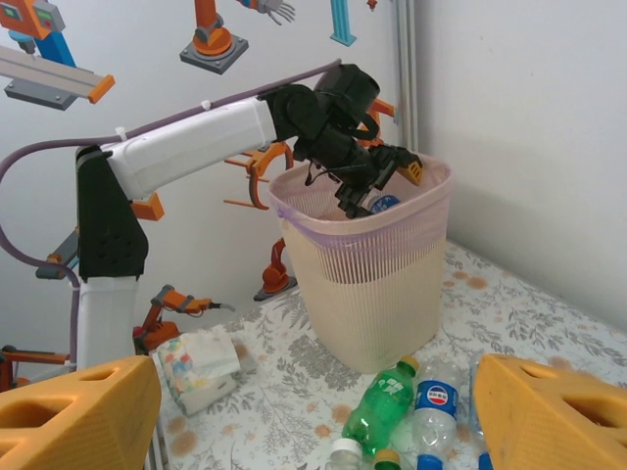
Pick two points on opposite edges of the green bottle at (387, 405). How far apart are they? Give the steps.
Real size ≈ 5.7 cm
Opposite edges: (366, 393), (403, 415)
Apparent size = sqrt((403 - 366)^2 + (415 - 393)^2) = 43 px
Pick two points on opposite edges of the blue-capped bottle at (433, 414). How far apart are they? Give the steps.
Real size ≈ 5.4 cm
Opposite edges: (413, 413), (455, 417)
Apparent size = sqrt((455 - 413)^2 + (417 - 413)^2) = 42 px
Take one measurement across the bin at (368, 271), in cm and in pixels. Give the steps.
Real size ≈ 23.0 cm
Opposite edges: (295, 273), (443, 259)
Apparent size = sqrt((443 - 295)^2 + (273 - 259)^2) = 149 px
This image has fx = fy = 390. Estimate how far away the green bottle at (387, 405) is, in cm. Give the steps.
Distance = focal length * real size / apparent size = 390 * 5.7 / 43 = 51.7 cm
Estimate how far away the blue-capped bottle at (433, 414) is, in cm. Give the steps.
Distance = focal length * real size / apparent size = 390 * 5.4 / 42 = 50.1 cm
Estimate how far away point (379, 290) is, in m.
0.533
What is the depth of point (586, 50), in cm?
57.6
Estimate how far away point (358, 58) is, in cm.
81.2
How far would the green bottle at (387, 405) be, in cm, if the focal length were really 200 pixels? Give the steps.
Distance = focal length * real size / apparent size = 200 * 5.7 / 43 = 26.5 cm
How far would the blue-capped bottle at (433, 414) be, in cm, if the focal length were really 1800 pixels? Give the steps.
Distance = focal length * real size / apparent size = 1800 * 5.4 / 42 = 231.4 cm
